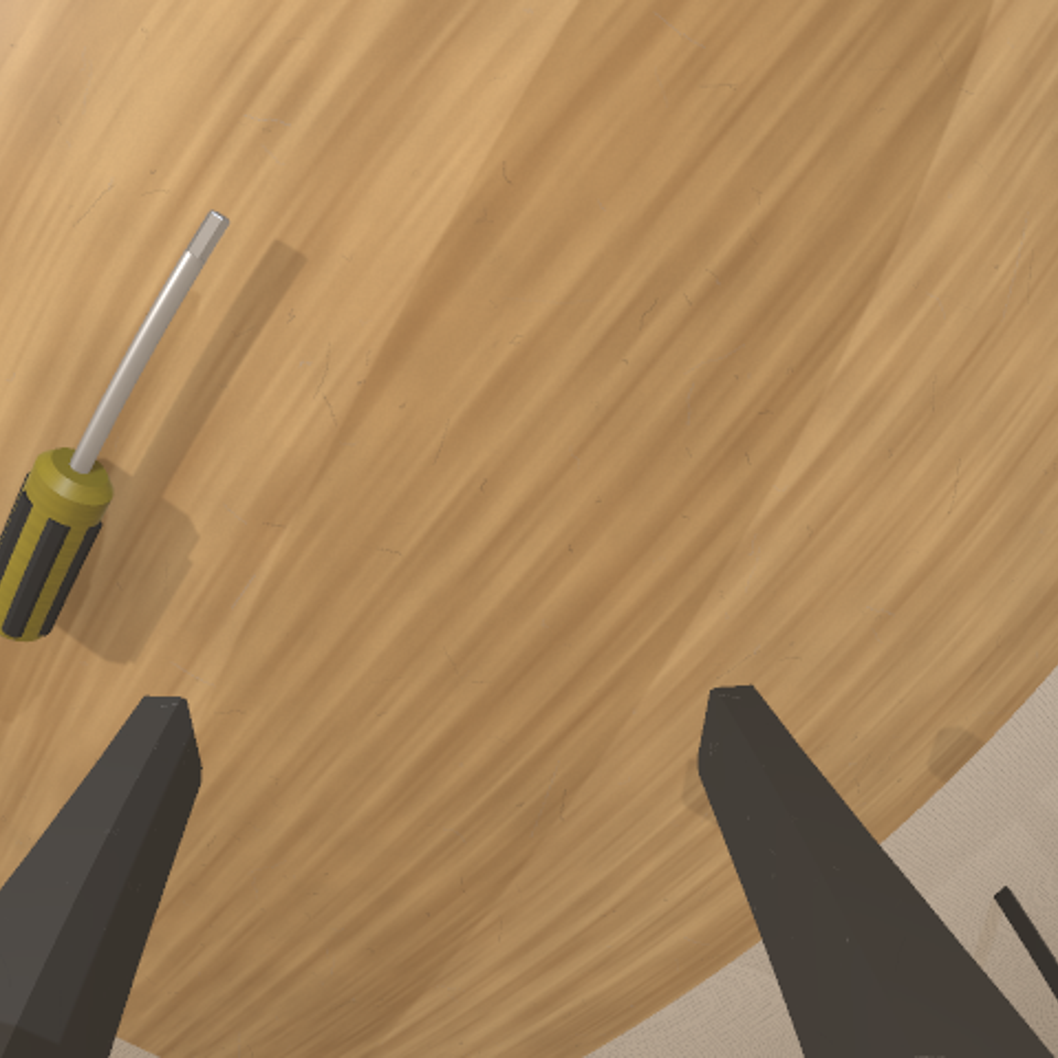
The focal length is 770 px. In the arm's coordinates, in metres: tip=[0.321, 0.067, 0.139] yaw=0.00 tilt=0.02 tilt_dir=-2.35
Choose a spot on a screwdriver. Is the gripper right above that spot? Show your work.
Screwdriver: at (76, 483)
Spot straight below the gripper: (449, 515)
Offset right in the picture ≈ -0.086 m
Offset up in the picture ≈ 0.016 m
Picture right, in the arm's axes = (cos(yaw), sin(yaw)) = (cos(0.00), sin(0.00)) = (1.000, 0.000)
Picture up, in the arm's axes = (-sin(yaw), cos(yaw)) = (0.000, 1.000)
Move = offset right × picture right + offset up × picture up = -0.086 × (1.000, 0.000) + 0.016 × (0.000, 1.000) = (-0.086, 0.016) m
Goal = tip + move = (0.321, 0.067) + (-0.086, 0.016) = (0.235, 0.083) m
Length of the move = √((-0.086)² + 0.016²) = 0.087 m
Lined up (within 0.02 m)? 0.087 ≥ 0.02, so no
